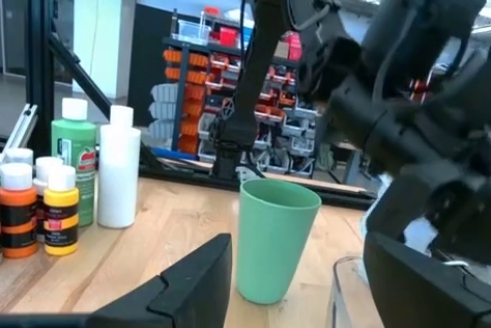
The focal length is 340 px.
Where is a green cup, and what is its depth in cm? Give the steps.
Pixel: (261, 280)
Opposite edges: (274, 302), (281, 181)
Apparent size = √((281 - 274)² + (302 - 181)²) = 121 px
Actual size ≈ 13.5 cm
Depth = focal length · actual size / apparent size = 340 · 13.5 / 121 = 37.9 cm
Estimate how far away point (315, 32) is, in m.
0.35
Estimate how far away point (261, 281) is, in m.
0.36
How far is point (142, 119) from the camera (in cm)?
360.9
